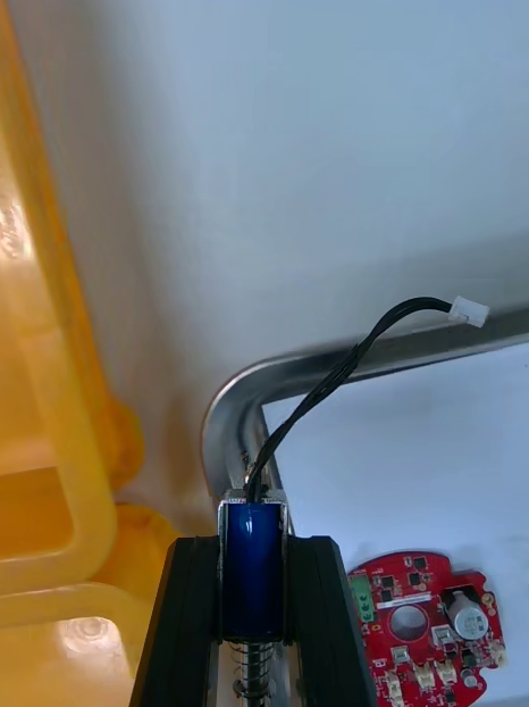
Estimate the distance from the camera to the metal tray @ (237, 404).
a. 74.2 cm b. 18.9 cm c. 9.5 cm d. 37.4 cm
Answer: b
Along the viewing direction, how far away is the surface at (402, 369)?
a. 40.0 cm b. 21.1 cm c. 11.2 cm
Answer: b
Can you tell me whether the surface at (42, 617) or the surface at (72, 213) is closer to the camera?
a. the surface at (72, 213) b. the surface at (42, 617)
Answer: b
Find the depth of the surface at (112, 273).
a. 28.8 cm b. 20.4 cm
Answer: b
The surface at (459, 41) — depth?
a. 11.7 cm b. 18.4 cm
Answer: b
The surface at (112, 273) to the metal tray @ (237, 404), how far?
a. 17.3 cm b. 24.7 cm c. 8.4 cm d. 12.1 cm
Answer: c
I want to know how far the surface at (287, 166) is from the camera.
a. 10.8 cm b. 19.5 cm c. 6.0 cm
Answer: b
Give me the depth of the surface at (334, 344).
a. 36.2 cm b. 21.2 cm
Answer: b
